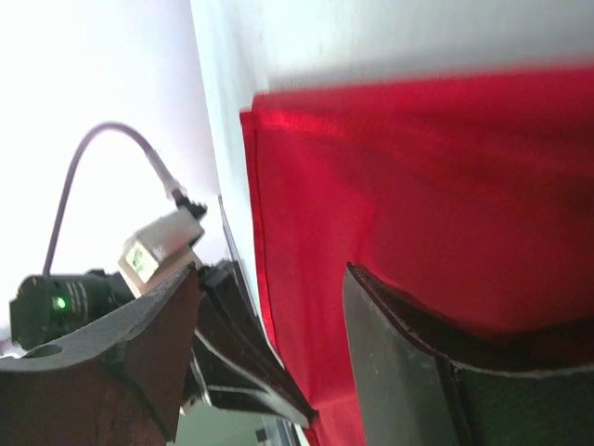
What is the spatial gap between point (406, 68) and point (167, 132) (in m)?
0.749

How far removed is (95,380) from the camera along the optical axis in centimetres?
5.9

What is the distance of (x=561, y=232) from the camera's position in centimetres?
6.7

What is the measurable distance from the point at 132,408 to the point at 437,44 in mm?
95

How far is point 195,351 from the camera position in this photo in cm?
28.6

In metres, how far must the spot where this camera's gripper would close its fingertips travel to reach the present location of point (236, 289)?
0.156

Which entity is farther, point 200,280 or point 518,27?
point 200,280

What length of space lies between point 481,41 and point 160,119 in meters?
0.764

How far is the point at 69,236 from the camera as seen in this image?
0.829 meters

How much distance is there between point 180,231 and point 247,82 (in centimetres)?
12.0

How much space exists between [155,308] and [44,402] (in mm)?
47

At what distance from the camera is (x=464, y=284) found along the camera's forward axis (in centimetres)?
9.5

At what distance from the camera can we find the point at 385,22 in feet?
0.330

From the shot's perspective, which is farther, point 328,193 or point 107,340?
point 328,193

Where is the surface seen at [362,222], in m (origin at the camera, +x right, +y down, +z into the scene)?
(0.022, 0.000, 0.141)

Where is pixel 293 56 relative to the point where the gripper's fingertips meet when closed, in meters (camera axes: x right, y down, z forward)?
(0.009, -0.090, 0.027)

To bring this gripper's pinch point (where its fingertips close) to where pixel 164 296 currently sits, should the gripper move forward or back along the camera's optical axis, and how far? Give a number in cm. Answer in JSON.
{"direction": "back", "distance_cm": 4.7}

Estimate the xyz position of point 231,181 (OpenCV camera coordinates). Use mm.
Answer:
(-90, -56, 539)

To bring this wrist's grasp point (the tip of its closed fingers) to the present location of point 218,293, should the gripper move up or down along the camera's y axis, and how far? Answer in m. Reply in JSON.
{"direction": "down", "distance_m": 0.033}

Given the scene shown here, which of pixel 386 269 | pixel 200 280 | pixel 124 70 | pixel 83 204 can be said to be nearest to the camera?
pixel 386 269

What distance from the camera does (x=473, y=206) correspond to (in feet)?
0.280

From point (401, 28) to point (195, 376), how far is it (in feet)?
0.912

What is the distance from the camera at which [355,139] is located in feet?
0.426

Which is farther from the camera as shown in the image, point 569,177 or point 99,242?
point 99,242

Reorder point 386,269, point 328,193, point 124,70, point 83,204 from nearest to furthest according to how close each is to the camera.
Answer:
point 386,269 → point 328,193 → point 124,70 → point 83,204

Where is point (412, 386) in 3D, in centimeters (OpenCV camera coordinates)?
(2.1, 3.1, 7.6)

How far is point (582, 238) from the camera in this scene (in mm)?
64
